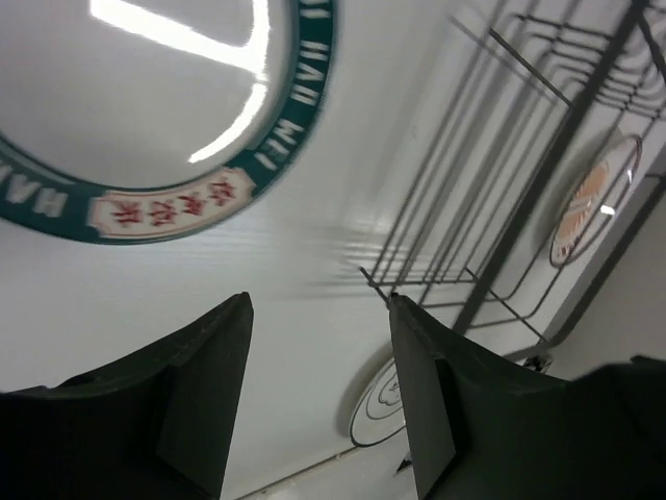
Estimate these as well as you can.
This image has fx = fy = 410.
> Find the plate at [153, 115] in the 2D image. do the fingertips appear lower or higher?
Lower
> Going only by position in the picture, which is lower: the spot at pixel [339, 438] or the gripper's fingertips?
The spot at pixel [339, 438]
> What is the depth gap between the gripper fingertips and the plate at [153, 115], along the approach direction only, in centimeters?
8.2 cm
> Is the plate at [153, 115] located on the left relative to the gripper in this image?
Yes
